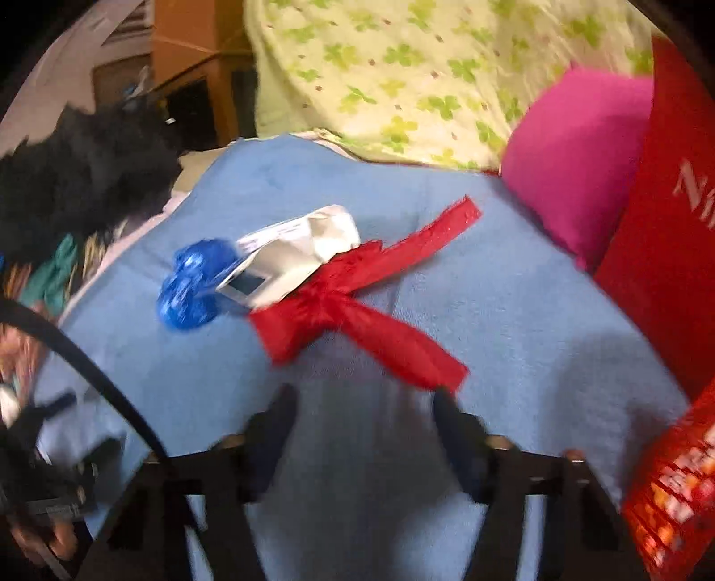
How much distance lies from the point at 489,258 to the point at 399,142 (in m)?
0.549

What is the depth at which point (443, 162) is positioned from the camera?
61.1cm

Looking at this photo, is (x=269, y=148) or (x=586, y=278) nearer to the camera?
(x=586, y=278)

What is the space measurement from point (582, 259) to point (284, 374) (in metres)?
0.364

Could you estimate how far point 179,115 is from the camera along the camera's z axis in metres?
0.669

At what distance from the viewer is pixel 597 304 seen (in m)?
0.219

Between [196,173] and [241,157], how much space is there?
196 millimetres

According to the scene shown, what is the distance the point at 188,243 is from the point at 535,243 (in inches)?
19.53

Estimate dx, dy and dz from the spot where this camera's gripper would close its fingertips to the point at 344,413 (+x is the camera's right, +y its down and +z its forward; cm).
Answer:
(-1.2, 2.5, 3.5)

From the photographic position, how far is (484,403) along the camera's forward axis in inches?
6.34

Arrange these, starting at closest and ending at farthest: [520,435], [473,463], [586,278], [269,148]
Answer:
[473,463] → [520,435] → [586,278] → [269,148]

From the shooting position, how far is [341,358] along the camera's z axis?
0.193 metres

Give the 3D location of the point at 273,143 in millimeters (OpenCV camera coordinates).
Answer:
(-207, -402, 527)

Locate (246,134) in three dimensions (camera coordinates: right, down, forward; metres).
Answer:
(-0.440, -0.682, 0.805)

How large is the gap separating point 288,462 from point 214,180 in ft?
2.011

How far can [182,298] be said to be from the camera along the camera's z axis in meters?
0.211

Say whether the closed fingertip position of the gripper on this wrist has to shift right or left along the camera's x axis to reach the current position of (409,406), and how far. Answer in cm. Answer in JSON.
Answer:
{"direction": "right", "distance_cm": 2.8}

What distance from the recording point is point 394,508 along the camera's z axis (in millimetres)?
121

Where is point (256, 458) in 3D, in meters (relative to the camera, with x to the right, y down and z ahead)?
(-0.032, 0.043, 0.070)

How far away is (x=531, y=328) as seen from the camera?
0.202m

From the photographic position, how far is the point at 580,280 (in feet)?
0.803

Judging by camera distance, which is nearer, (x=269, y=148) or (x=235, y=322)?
(x=235, y=322)

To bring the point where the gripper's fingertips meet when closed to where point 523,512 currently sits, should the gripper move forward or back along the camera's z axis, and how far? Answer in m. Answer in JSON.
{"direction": "back", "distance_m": 0.084}

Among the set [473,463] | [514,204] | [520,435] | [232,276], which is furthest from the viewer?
[514,204]

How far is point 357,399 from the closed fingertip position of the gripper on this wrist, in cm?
4.4

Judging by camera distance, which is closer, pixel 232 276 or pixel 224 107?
pixel 232 276

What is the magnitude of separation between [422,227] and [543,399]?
0.785 ft
